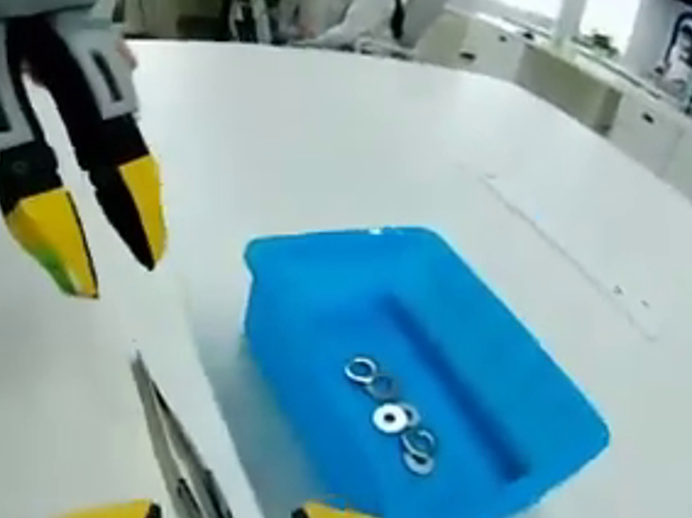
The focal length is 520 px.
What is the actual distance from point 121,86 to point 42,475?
174mm

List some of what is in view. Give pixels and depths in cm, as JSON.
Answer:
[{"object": "blue container", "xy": [524, 387], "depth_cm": 25.0}]

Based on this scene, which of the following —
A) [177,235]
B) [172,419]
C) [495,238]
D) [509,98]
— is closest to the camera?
[172,419]

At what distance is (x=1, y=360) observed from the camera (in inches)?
8.12

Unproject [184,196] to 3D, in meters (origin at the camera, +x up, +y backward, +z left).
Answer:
(0.047, -0.370, 0.119)

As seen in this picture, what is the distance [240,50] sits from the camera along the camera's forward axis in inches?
30.98

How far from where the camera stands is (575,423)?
0.729 feet

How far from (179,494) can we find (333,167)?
34.8 cm

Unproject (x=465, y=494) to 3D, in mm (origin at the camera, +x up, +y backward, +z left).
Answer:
(-109, -224, -61)

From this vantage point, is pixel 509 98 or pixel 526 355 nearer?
pixel 526 355

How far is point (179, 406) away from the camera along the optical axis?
222 millimetres

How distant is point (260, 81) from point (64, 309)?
487 mm

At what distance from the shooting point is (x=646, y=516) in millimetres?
238

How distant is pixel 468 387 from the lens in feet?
0.914

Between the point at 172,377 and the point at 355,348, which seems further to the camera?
the point at 355,348

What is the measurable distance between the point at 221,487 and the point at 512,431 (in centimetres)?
15.2

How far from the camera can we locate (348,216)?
0.410 metres

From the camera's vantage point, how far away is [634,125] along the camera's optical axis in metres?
2.276
